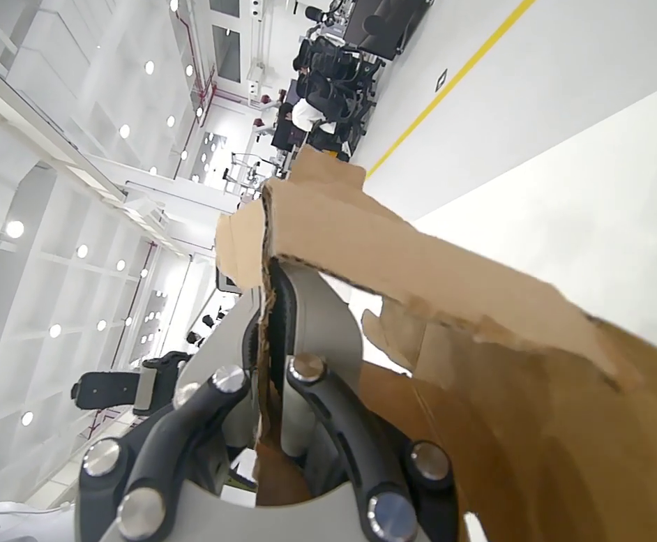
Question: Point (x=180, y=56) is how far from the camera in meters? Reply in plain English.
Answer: Its depth is about 5.24m.

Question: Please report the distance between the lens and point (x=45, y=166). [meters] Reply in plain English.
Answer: Looks like 3.94m.

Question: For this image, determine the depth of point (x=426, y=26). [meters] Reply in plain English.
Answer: 2.33m from the camera.

